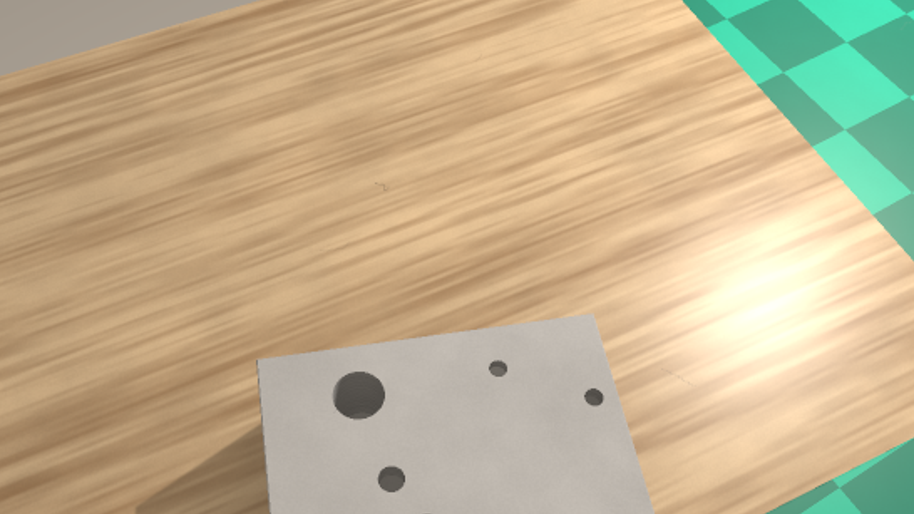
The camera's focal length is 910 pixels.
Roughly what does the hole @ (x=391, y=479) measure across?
0.9 cm
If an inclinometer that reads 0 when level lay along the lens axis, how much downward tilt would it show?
56°
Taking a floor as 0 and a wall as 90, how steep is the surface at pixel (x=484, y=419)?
0°
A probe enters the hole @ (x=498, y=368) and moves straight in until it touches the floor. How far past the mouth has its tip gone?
0.5 cm
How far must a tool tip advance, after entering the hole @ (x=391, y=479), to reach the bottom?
0.8 cm
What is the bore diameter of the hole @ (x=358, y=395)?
1.8 cm
